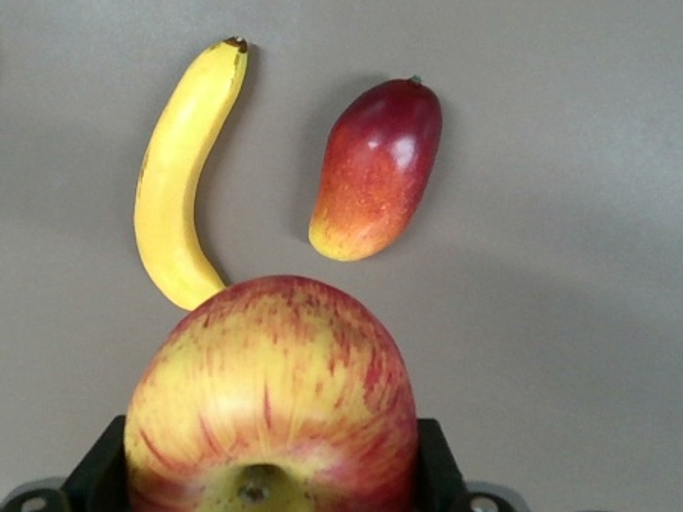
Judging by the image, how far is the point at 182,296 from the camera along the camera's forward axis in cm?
39.7

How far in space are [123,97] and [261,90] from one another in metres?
0.10

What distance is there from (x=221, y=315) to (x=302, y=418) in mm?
30

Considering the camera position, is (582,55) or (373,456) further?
(582,55)

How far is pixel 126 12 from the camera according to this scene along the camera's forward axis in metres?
0.38

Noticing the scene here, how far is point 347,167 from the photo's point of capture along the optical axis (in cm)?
35.0

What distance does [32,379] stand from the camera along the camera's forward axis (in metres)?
0.46

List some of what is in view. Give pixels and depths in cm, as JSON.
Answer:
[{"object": "apple", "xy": [270, 430], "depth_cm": 11.8}, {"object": "yellow banana", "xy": [184, 177], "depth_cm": 37.2}]

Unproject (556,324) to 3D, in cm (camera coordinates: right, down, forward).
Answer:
(15.2, 4.9, 42.6)

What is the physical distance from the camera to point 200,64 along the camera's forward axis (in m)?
0.36

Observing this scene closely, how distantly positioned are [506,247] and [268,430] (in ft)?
1.06

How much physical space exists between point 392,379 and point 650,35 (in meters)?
0.35

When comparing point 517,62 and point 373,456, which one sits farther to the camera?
point 517,62

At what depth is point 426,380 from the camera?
17.37 inches

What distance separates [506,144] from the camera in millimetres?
394

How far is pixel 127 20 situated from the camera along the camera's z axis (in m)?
0.38

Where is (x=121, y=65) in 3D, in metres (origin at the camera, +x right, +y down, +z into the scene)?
(-0.150, -0.130, 0.390)

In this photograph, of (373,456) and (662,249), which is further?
(662,249)
